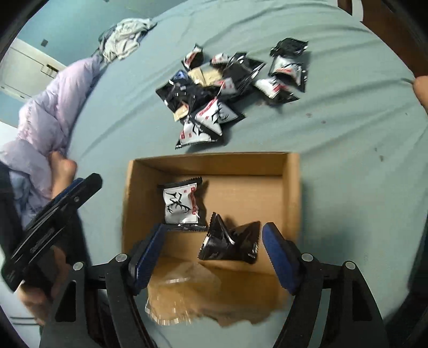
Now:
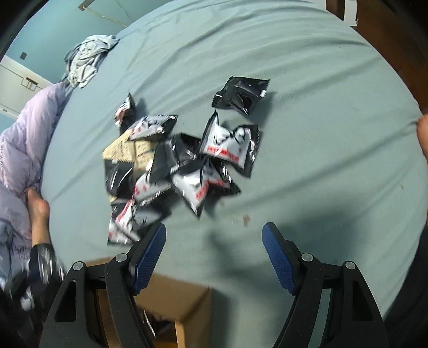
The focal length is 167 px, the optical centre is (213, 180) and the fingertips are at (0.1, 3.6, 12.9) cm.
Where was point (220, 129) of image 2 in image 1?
[282, 61]
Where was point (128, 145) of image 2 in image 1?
[198, 75]
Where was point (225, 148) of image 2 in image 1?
[288, 69]
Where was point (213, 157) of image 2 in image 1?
[280, 73]
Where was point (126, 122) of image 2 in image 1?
[196, 63]
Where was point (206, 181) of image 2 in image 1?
[279, 84]
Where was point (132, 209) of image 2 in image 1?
[218, 104]
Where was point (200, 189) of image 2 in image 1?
[276, 86]
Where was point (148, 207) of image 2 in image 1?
[228, 107]
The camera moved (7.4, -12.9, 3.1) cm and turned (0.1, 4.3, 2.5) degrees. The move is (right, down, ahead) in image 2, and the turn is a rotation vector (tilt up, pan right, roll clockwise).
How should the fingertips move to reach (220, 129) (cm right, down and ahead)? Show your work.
In image 1: (282, 61)
Lens distortion: too large to triangulate
Depth ≈ 16.6 cm
Right of the camera = (x − centre x) × depth / focal length = (220 − 213) × 16.6 / 167 = 0.7 cm
Down from the camera = (y − centre y) × depth / focal length = (129 − 180) × 16.6 / 167 = -5.1 cm
Offset = (right, down, depth) − fingertips = (0.7, -5.1, 16.6) − (0.1, 3.6, 12.9) = (0.6, -8.7, 3.7) cm
Would closing now pinch that exact spot? no
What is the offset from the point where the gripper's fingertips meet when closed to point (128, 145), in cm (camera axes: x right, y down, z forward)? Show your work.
In image 1: (198, 75)
Lens distortion: too large to triangulate
Depth ≈ 22.0 cm
Right of the camera ≈ -12.6 cm
Down from the camera ≈ -5.2 cm
Offset = (right, down, depth) − fingertips = (-12.6, -5.2, 22.0) − (0.1, 3.6, 12.9) = (-12.7, -8.8, 9.1) cm
Would closing now pinch that exact spot? no
